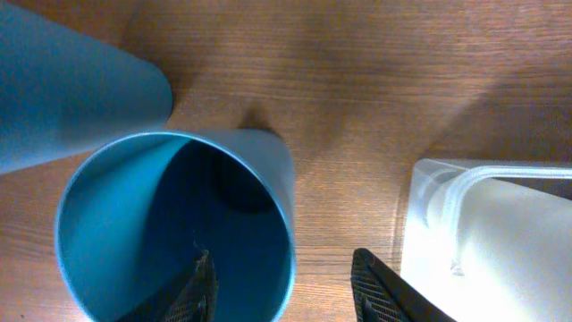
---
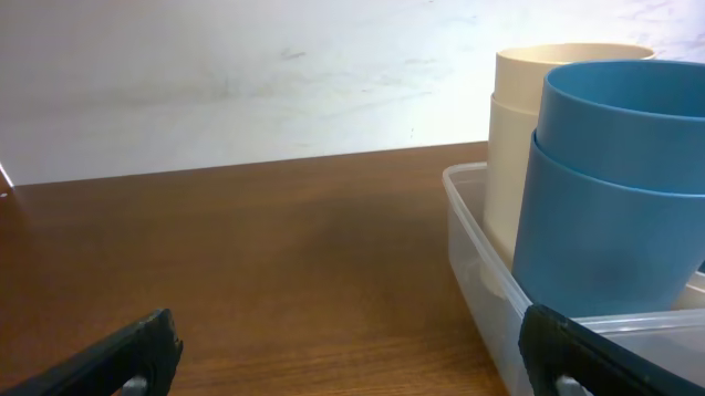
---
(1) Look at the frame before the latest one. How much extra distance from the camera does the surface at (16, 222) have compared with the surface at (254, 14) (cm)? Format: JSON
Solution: {"result_cm": 5.9}
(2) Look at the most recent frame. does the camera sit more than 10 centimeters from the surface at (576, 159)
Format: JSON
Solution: {"result": true}
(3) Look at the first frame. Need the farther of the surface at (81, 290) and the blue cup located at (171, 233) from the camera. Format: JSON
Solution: {"result": "blue cup located at (171, 233)"}
